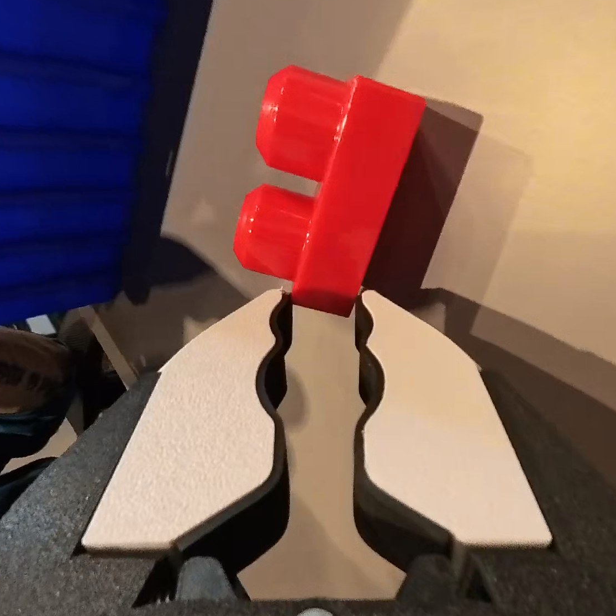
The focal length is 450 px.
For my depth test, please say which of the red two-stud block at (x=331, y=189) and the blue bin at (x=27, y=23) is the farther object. The blue bin
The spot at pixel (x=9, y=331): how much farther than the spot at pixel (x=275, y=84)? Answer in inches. Approximately 13.0 inches
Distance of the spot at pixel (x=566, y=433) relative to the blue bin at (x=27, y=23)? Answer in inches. Approximately 9.6 inches
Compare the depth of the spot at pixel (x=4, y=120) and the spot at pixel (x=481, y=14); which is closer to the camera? The spot at pixel (x=481, y=14)
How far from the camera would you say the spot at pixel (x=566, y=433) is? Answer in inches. Approximately 4.8 inches
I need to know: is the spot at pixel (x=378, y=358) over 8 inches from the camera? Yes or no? No
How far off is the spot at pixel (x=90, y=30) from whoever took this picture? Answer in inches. Approximately 7.9 inches
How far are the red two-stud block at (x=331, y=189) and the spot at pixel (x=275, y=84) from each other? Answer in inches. Approximately 1.2 inches
